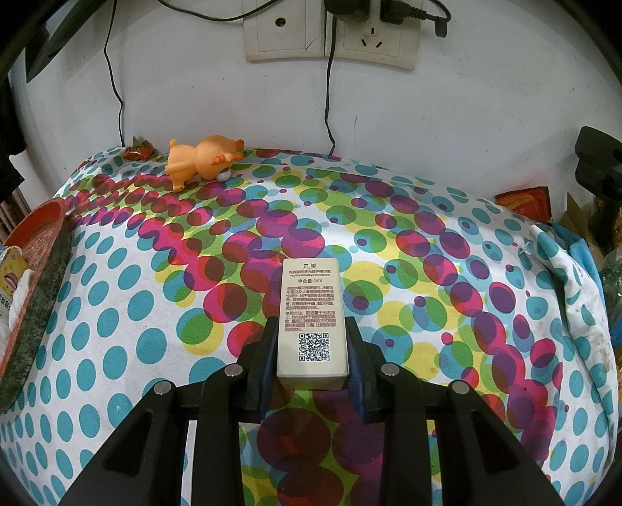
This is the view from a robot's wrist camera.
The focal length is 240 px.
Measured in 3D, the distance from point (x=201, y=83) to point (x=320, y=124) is 160 millimetres.
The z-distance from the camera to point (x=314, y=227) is 180 millimetres.
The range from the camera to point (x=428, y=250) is 166 millimetres.
